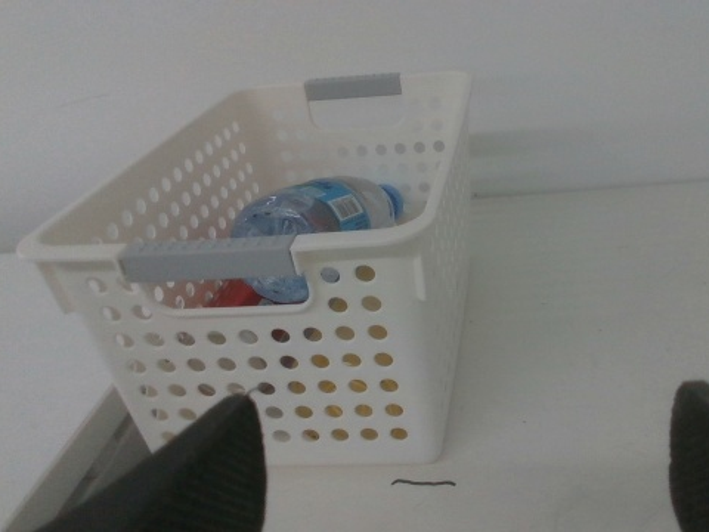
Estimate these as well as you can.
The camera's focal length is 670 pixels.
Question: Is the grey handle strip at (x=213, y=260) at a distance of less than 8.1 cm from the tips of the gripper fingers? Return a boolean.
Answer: False

